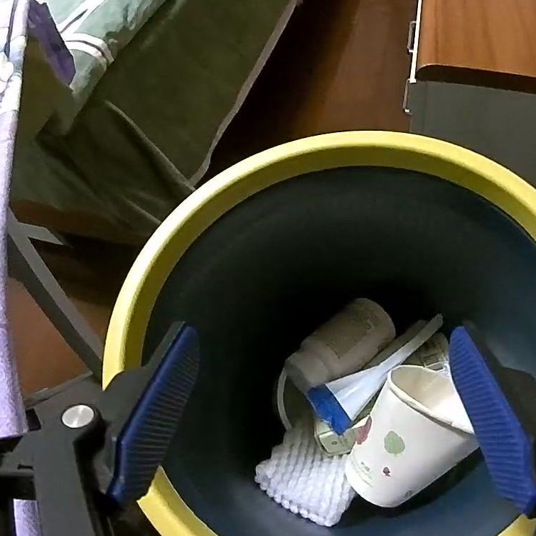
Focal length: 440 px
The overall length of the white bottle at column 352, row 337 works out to 3.5 inches.
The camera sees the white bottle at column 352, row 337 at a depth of 12.7 inches.
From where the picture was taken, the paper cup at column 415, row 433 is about 9.1 inches away.
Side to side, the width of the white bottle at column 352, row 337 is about 1.7 inches.
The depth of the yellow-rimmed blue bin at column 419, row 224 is 10.0 inches.
